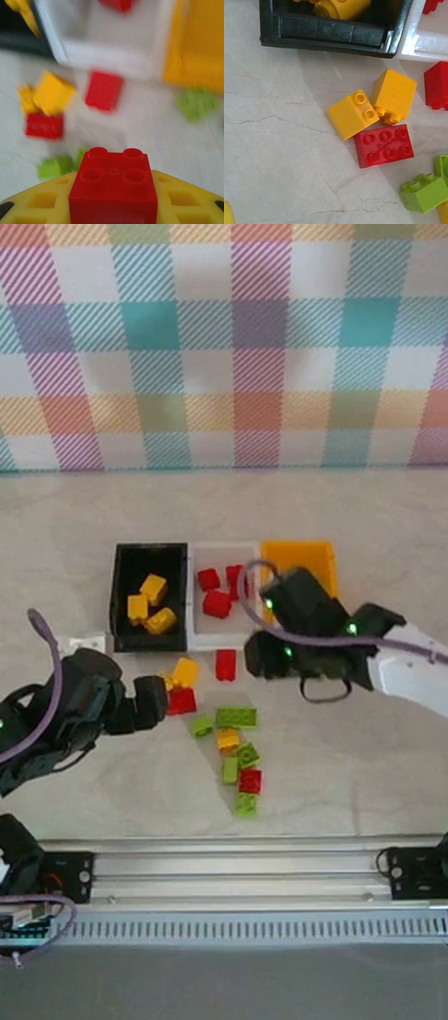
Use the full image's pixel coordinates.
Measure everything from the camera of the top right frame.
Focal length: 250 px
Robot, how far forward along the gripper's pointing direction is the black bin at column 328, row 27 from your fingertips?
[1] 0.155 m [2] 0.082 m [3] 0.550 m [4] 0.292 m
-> 1
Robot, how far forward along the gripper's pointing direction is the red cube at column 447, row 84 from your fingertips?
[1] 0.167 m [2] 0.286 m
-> 1
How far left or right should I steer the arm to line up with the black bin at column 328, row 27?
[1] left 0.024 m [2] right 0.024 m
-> 1
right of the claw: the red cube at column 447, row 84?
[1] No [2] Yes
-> 2
